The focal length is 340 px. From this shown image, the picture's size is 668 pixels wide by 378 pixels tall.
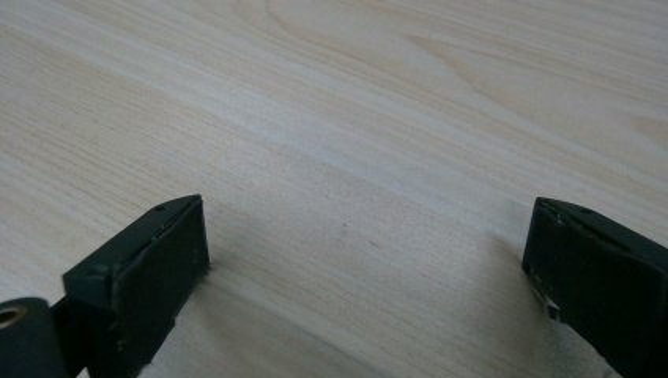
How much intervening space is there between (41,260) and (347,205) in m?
0.094

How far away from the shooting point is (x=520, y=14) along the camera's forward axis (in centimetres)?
15.1

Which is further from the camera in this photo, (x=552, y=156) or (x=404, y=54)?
(x=404, y=54)

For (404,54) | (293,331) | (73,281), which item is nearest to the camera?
(73,281)

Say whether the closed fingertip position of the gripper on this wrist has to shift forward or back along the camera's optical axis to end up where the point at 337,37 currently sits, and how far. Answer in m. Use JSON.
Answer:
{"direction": "forward", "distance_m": 0.033}

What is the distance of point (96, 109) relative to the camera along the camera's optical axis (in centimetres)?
12.8

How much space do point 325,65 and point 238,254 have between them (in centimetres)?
8.2

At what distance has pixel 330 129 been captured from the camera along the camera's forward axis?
0.123 meters

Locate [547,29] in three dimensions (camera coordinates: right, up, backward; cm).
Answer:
(9.3, 7.0, -14.7)

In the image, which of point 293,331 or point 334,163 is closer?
point 293,331

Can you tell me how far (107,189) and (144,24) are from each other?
3.21 inches

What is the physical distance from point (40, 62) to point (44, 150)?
47 millimetres

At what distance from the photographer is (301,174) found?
0.115m

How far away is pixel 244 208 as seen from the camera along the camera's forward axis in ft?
0.360

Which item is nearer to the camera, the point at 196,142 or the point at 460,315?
the point at 460,315

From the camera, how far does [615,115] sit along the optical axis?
0.415ft

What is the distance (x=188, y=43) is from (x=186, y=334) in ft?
0.379

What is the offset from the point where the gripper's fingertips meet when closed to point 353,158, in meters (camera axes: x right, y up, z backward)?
(-0.002, 0.019, -0.006)

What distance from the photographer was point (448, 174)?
0.379ft

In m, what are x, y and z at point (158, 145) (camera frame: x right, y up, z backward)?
(-0.062, 0.016, -0.121)

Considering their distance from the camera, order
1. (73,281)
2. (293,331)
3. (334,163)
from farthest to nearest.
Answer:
(334,163) > (293,331) > (73,281)

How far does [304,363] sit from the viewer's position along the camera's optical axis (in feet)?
0.296

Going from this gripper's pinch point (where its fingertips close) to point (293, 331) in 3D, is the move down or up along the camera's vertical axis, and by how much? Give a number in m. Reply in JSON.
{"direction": "down", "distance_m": 0.031}

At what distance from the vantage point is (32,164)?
0.385ft

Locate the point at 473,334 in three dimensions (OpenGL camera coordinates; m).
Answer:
(0.039, -0.040, -0.093)

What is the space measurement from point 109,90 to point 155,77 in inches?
0.70

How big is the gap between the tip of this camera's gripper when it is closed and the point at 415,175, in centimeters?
2.3
